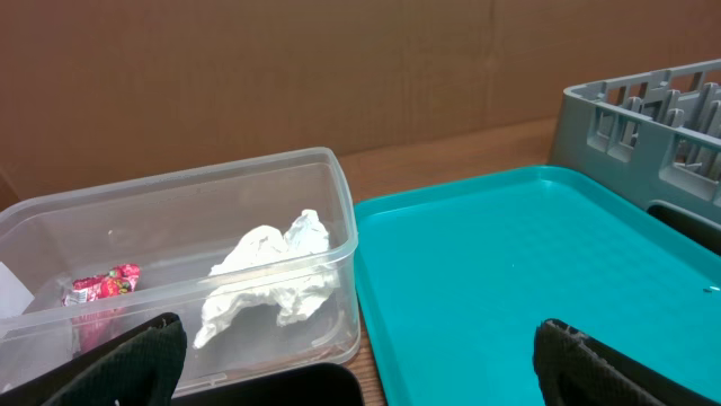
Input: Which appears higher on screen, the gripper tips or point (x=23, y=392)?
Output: the gripper tips
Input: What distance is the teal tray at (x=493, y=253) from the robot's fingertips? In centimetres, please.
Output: 30.3 centimetres
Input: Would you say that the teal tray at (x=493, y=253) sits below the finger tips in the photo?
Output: no
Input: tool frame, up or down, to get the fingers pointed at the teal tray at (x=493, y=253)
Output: down
